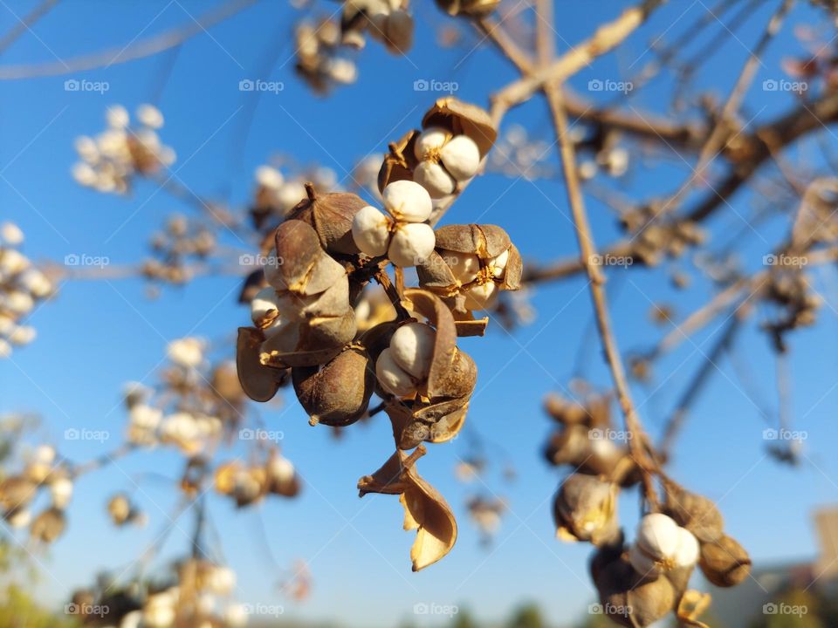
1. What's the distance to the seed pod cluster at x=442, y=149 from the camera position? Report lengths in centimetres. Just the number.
12.6
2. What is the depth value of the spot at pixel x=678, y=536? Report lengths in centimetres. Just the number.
14.1
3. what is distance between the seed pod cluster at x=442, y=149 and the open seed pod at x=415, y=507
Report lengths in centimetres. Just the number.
5.5
